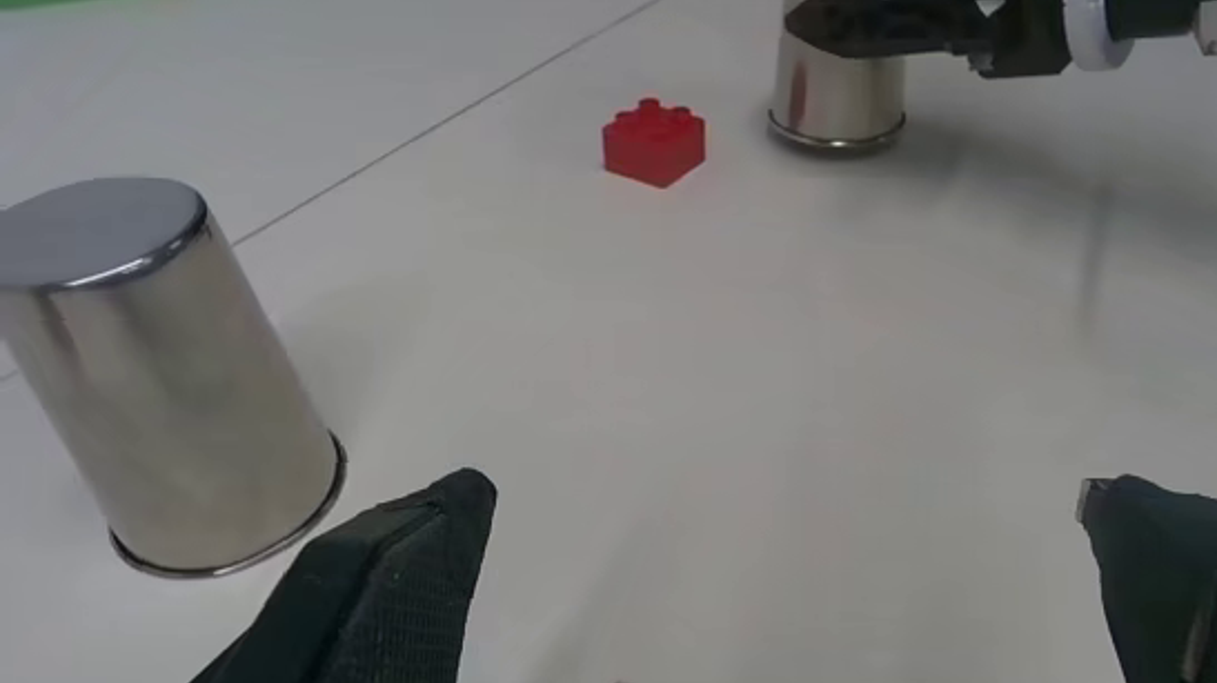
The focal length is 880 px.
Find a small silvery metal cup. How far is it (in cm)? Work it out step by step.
Location: (145, 348)
Opposite edges: (62, 189), (260, 557)
Size in pixels = √((260 - 62)² + (557 - 189)²) = 418 px
True size ≈ 9.4 cm
Distance = focal length · true size / size in pixels = 880 · 9.4 / 418 = 19.8 cm
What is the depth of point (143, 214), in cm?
18.5
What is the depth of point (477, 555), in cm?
10.0
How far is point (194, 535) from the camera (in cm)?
21.1
